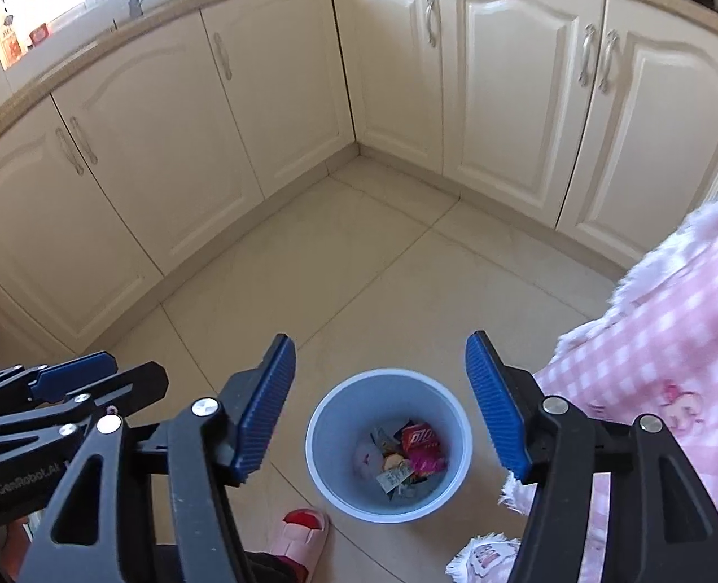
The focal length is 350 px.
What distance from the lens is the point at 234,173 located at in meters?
0.996

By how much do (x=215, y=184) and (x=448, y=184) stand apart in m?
0.757

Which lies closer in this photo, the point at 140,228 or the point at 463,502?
the point at 463,502

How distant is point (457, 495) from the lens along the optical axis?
628mm

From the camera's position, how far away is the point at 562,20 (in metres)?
0.451

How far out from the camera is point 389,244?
1055 millimetres

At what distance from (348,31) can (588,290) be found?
1083 mm

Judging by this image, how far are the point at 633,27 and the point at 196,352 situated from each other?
4.329ft

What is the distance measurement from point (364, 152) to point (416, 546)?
132.1 cm

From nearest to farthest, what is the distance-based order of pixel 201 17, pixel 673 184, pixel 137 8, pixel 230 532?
pixel 230 532, pixel 673 184, pixel 201 17, pixel 137 8

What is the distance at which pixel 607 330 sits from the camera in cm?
21.7

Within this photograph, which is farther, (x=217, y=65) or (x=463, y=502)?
(x=217, y=65)

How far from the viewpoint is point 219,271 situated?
1094 mm

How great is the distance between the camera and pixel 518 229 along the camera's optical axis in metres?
1.003

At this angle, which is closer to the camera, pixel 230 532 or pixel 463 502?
pixel 230 532

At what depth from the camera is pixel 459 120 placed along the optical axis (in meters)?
0.870

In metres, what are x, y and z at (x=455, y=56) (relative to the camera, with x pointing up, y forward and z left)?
(0.592, 0.714, -0.242)

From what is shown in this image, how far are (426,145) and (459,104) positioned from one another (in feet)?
0.731

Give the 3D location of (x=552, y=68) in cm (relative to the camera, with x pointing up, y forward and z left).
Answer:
(47.6, 55.4, -42.0)

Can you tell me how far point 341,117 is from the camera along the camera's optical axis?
1.162 meters

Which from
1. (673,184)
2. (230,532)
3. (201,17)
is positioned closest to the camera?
(230,532)

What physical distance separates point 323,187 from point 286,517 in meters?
1.089

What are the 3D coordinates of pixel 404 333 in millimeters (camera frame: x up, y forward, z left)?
(-107, 877, -114)
